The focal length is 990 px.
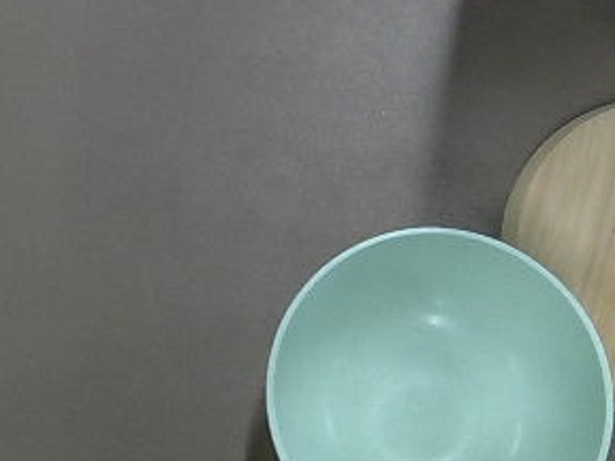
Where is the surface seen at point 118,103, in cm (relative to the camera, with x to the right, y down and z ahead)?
(-9.1, -6.1, 47.4)

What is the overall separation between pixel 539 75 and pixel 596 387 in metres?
0.166

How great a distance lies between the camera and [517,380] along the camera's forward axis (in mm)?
422

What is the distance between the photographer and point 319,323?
407 millimetres

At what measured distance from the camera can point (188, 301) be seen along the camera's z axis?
0.448m

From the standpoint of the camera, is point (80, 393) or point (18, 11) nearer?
point (80, 393)

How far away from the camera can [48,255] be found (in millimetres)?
452

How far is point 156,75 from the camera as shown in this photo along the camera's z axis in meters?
0.479

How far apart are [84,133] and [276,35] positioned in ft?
0.345

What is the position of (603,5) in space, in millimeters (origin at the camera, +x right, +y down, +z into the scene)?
(144, -110, 498)

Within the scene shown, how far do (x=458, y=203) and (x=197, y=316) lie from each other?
13.2cm

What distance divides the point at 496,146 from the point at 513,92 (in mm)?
29

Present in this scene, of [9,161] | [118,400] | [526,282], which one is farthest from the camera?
[9,161]

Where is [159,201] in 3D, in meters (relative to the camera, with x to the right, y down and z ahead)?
(-0.070, -0.014, 0.461)

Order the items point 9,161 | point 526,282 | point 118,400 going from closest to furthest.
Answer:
1. point 526,282
2. point 118,400
3. point 9,161

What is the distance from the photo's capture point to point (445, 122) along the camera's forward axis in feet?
1.567

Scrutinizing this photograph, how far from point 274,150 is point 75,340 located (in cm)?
12.9

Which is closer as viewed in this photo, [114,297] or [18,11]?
[114,297]

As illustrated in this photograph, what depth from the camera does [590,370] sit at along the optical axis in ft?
1.296

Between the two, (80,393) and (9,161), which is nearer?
(80,393)

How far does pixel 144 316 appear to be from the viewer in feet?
1.462

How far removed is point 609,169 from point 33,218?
26.7 centimetres

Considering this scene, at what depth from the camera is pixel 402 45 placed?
48.8cm
